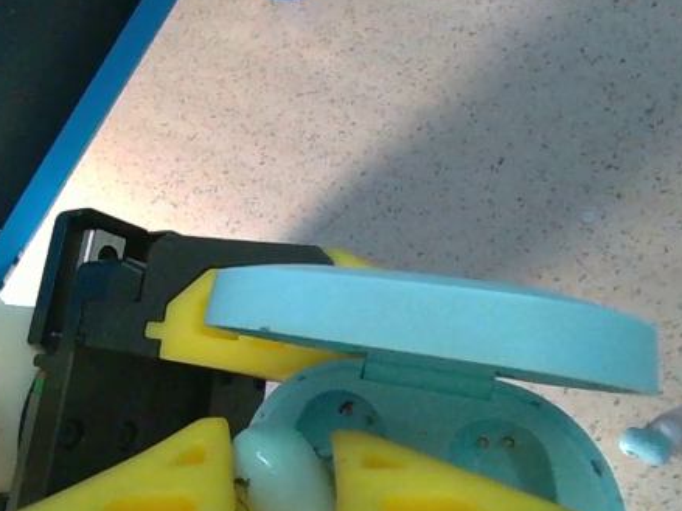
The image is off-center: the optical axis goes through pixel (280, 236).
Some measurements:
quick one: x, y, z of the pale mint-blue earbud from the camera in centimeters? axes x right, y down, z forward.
(0.3, 3.4, 8.0)
